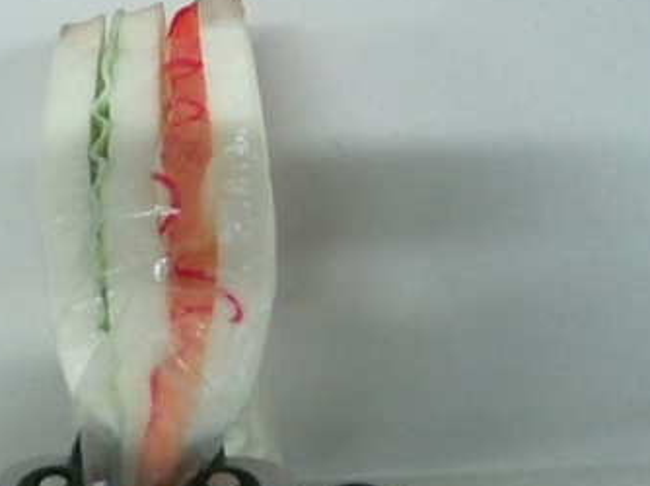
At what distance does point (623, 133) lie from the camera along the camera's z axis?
0.851 feet

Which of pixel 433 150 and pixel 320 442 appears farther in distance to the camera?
pixel 320 442

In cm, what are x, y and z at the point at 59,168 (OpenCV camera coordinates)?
(-5.4, -1.5, 14.7)

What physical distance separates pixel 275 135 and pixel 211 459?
0.132 meters

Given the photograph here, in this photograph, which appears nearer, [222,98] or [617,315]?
[222,98]

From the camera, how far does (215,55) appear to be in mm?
159

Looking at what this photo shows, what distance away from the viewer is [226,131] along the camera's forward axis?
150mm

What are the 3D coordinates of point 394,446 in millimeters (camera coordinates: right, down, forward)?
(23, 71, 278)

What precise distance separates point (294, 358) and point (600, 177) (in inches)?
4.63

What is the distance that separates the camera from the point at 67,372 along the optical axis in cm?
13.3

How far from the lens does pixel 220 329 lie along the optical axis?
0.136 m

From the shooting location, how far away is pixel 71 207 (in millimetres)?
143

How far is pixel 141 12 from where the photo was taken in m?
0.172

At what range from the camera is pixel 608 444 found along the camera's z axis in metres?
0.291

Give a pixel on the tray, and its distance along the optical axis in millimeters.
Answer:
(524, 0), 241 millimeters

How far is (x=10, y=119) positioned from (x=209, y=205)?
0.379 ft

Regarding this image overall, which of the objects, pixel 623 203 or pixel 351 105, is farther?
pixel 623 203

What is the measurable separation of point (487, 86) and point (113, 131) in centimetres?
13.8
